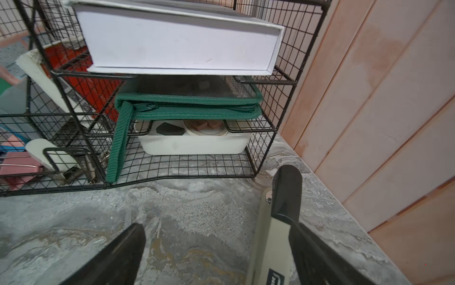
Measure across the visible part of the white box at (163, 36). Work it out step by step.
Physical span ≈ 16.8 cm
Edge pixels: (83, 36), (282, 38)
Apparent span = √((282 − 83)² + (38 − 36)²) = 199 px
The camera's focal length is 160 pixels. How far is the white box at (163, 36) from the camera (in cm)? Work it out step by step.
Depth = focal length × physical span / apparent span = 160 × 16.8 / 199 = 13.5 cm
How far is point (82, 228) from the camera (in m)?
0.187
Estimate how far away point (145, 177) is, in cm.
24.3
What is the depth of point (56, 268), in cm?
15.9
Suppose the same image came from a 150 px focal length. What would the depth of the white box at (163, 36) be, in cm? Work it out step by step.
Depth = focal length × physical span / apparent span = 150 × 16.8 / 199 = 12.7 cm
